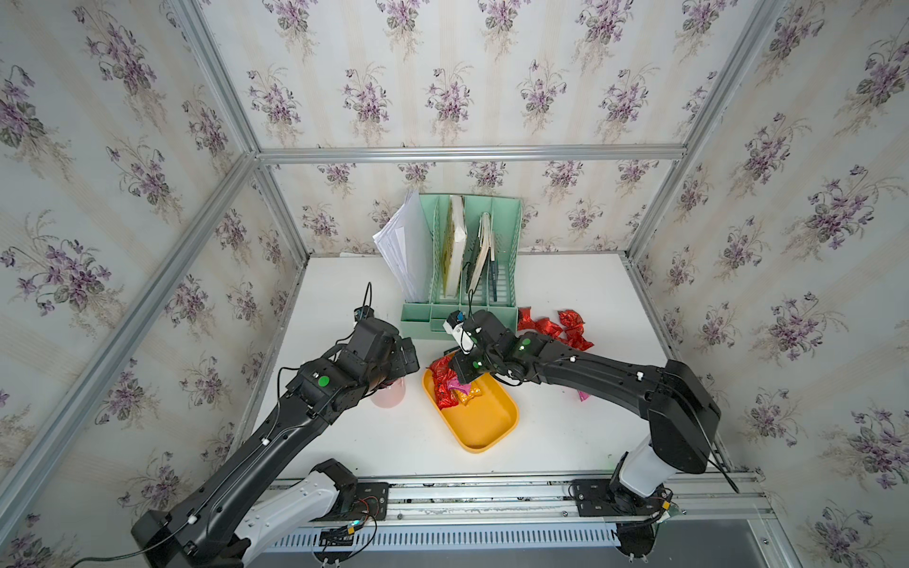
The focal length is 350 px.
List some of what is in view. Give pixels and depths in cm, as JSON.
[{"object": "white paper stack", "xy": [405, 240], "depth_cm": 92.0}, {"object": "white book in organizer", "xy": [456, 231], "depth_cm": 91.0}, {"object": "aluminium front rail", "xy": [698, 495], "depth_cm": 76.5}, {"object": "dark notebooks in organizer", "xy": [483, 252], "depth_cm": 97.7}]
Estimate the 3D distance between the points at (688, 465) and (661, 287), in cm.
80.8
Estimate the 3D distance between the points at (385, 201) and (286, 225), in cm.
33.8
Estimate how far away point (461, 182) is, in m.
1.07
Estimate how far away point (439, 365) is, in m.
0.81
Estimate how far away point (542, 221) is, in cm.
119.4
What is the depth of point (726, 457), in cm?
85.0
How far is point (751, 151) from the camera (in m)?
0.80
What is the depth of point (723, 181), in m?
0.88
